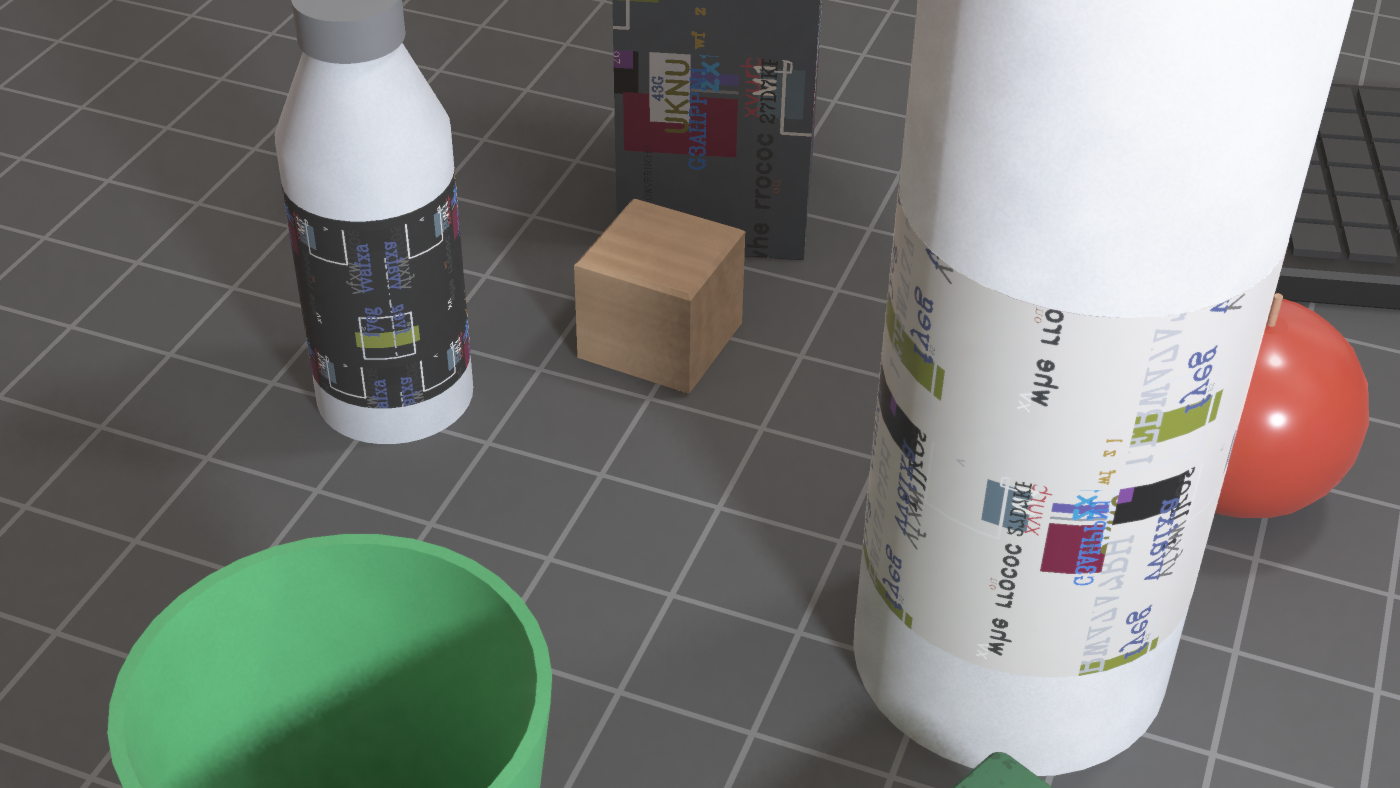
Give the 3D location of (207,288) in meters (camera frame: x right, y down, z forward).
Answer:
(-0.171, -0.037, 0.647)

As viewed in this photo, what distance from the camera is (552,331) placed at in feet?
2.071

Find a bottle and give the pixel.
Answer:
(374,226)

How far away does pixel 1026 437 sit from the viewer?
417 mm

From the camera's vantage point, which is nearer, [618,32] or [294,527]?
[294,527]

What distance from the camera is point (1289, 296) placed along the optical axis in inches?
25.44

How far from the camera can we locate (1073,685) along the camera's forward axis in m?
0.469

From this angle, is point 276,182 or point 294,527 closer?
point 294,527

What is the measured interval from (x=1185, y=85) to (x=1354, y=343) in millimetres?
310

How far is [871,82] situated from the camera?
2.479 feet

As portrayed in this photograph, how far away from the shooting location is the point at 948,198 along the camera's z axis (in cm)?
39.6

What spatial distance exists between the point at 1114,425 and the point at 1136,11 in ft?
0.337

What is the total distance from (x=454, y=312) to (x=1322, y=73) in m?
0.286

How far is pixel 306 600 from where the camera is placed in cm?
40.7

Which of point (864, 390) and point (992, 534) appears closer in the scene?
point (992, 534)

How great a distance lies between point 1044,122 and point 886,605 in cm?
16.2

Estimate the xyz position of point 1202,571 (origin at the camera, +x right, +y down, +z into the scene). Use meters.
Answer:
(0.149, 0.052, 0.550)

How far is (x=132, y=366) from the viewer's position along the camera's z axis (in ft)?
2.016
